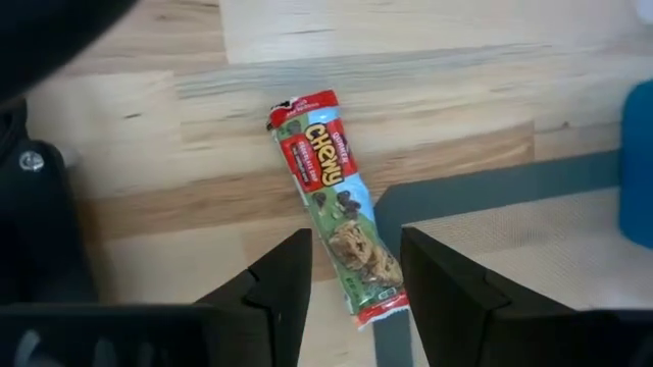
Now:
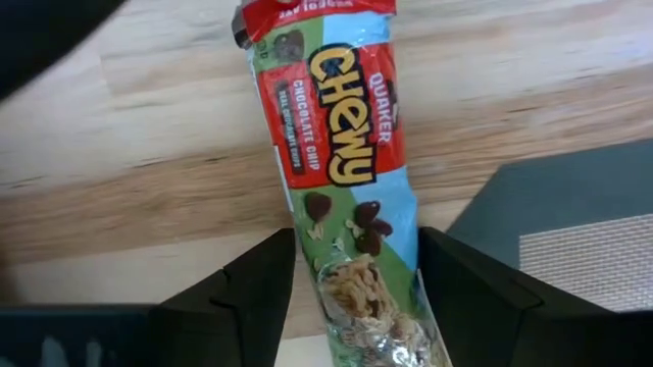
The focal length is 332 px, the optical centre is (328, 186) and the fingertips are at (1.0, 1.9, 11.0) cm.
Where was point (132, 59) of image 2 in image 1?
[197, 125]
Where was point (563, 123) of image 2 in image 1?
[418, 166]
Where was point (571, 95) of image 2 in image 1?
[421, 152]
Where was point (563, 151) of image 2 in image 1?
[418, 180]
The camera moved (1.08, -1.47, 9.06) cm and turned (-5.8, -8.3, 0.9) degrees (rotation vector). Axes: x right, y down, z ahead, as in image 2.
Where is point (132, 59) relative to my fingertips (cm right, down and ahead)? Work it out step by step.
Same point in image 1: (197, 125)
Lens distortion: small
Without the rotation = (197, 125) rotated by (5.8, 8.3, -0.9) degrees = (246, 95)
Disparity in x = 246 − 132 = 114 px
Pixels from centre = 246 − 328 = -82 px
Depth = (focal length × move right − pixels from centre × move ahead) / disparity = (332 × 1.08 − (-82) × 9.06) / 114 = (358.56 − (-742.92)) / 114 = 1101.48 / 114 = 9.7 cm
Right of the camera ≈ -5.8 cm
Down from the camera ≈ -3.8 cm
Offset = (right, down, depth) − fingertips = (-5.8, -3.8, 9.7) − (1.0, 1.9, 11.0) = (-6.8, -5.7, -1.3) cm
Would closing now pinch that exact spot? no
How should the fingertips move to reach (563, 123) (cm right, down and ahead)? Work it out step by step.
Same point in image 1: (418, 166)
Lens distortion: small
Without the rotation = (418, 166) rotated by (5.8, 8.3, -0.9) degrees = (473, 128)
Disparity in x = 473 − 563 = -90 px
Pixels from centre = 473 − 328 = 145 px
Depth = (focal length × move right − pixels from centre × move ahead) / disparity = (332 × 1.08 − 145 × 9.06) / (-90) = (358.56 − 1313.7) / (-90) = -955.14 / (-90) = 10.6 cm
Right of the camera = (x − centre x) × depth / focal length = (563 − 328) × 10.6 / 332 = 7.5 cm
Down from the camera = (y − centre y) × depth / focal length = (123 − 186) × 10.6 / 332 = -2.0 cm
Offset = (right, down, depth) − fingertips = (7.5, -2.0, 10.6) − (1.0, 1.9, 11.0) = (6.5, -3.9, -0.4) cm
Would closing now pinch that exact spot? no
